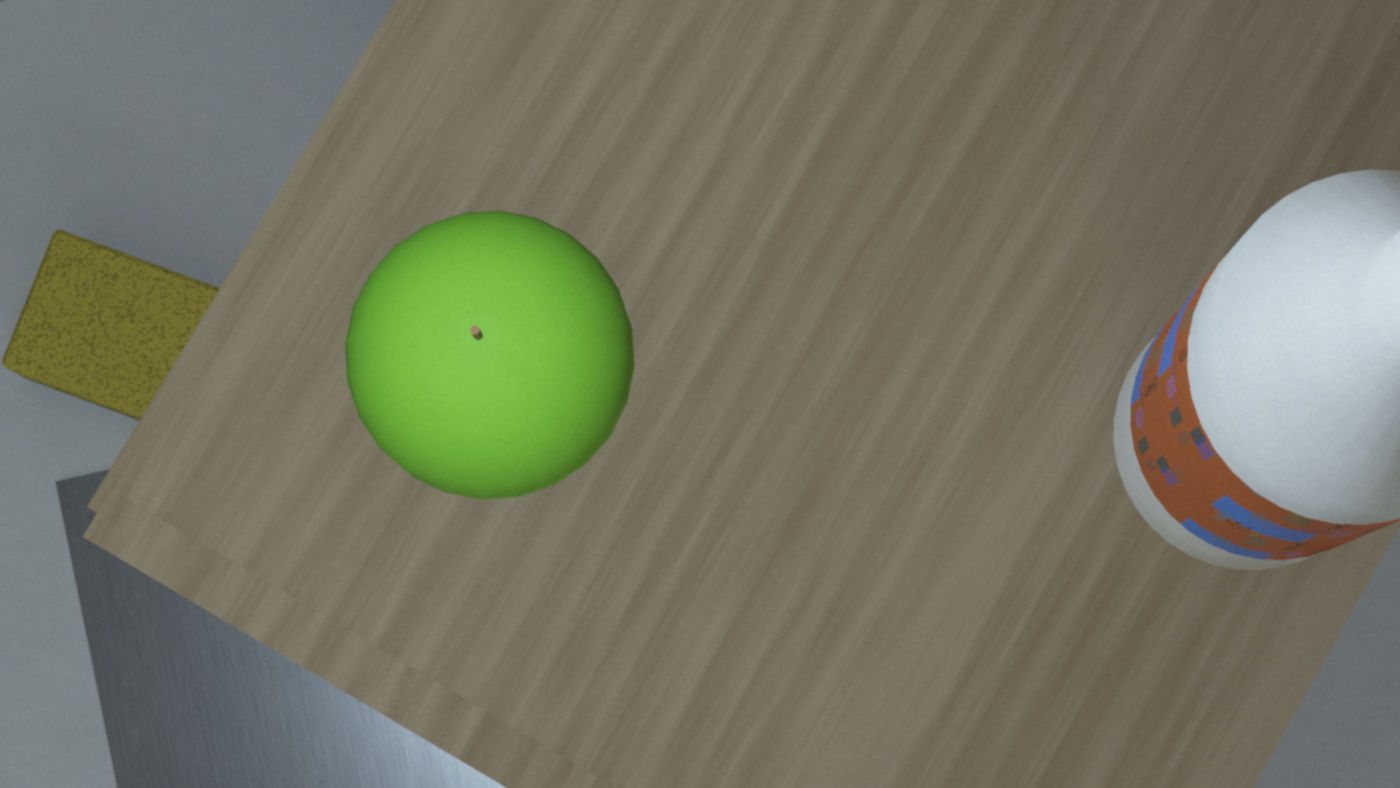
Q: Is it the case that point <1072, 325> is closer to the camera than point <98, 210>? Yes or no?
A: Yes.
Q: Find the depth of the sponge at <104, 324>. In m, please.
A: ~1.30 m.
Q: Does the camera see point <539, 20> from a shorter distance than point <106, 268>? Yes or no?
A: Yes.
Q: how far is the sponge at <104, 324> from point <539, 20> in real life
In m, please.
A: ~0.48 m.
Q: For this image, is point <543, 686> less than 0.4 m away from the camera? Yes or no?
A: No.
